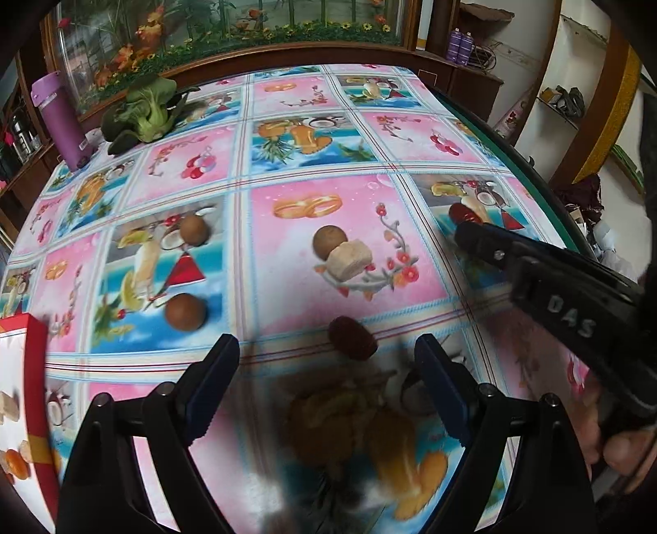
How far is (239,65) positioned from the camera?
2.563ft

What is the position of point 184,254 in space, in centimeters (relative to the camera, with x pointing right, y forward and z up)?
(-10.5, 16.7, 1.2)

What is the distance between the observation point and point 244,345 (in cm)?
13.6

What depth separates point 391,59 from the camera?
89.2 cm

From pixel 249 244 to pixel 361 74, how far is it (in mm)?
412

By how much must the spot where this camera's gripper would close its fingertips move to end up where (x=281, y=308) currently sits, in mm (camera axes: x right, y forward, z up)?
(-26, 18, 12)

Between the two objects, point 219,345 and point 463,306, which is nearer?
point 219,345

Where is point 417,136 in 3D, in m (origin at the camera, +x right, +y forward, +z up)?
(0.114, 0.266, 0.166)

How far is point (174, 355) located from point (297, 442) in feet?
0.292

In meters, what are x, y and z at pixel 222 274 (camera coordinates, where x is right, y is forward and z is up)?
(-0.069, 0.159, -0.003)

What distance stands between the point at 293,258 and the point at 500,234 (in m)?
0.128

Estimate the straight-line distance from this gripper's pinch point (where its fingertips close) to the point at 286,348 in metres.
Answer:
0.024

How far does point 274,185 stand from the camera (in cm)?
20.4

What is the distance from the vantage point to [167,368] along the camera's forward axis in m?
0.124

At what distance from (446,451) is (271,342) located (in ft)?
0.399

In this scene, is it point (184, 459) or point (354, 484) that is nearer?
point (184, 459)

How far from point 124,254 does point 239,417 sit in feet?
0.540

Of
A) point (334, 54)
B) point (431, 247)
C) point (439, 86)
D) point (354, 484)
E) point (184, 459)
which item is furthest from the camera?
point (439, 86)

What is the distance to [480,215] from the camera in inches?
7.79

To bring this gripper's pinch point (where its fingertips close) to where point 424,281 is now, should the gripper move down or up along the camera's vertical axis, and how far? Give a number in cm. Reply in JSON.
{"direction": "up", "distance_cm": 2.8}

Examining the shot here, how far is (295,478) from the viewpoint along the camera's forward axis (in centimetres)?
9.7

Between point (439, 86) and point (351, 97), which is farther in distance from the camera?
point (439, 86)

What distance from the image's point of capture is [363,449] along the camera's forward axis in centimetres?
10.7

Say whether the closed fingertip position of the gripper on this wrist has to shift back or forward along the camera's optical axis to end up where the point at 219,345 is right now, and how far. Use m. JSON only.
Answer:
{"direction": "back", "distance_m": 0.031}

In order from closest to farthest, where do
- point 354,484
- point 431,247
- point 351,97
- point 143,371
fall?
point 354,484 → point 143,371 → point 431,247 → point 351,97

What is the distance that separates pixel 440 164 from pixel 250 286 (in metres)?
0.227

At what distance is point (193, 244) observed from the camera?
0.164m
